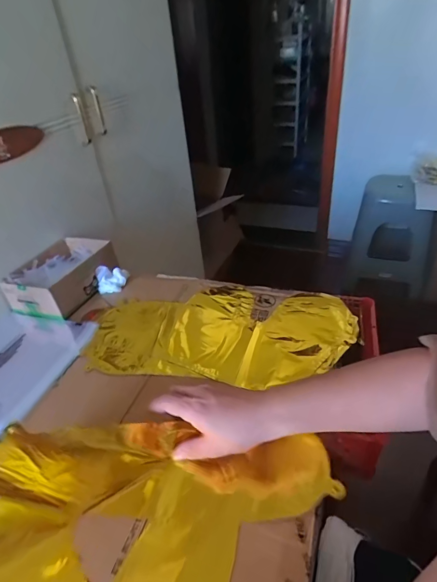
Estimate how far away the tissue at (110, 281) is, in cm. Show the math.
Edge pixels: (95, 276), (129, 276)
Physical size ≈ 6.8 cm
Size in the image = 129 - 95 = 34 px
Focal length ≈ 350 px
Distance = focal length * physical size / size in the image = 350 * 6.8 / 34 = 70.0 cm
